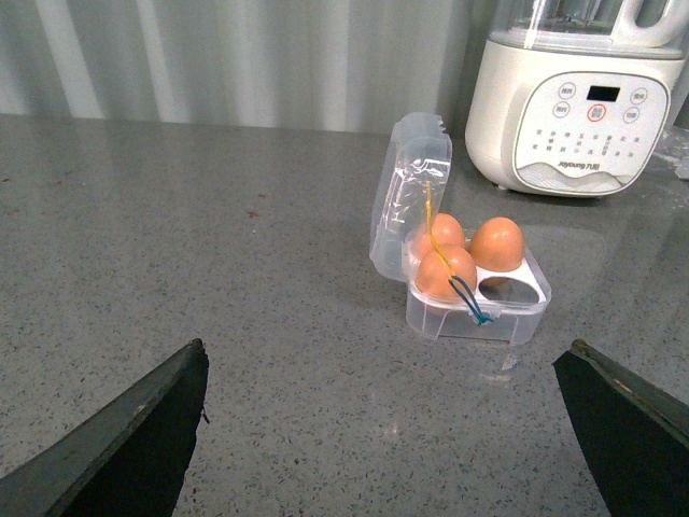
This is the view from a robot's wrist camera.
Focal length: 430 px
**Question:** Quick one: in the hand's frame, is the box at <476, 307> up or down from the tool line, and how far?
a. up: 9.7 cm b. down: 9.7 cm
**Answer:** b.

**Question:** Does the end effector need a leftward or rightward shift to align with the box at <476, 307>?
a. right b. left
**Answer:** a.

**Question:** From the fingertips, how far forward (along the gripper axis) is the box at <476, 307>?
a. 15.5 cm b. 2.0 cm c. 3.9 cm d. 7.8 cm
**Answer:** a.

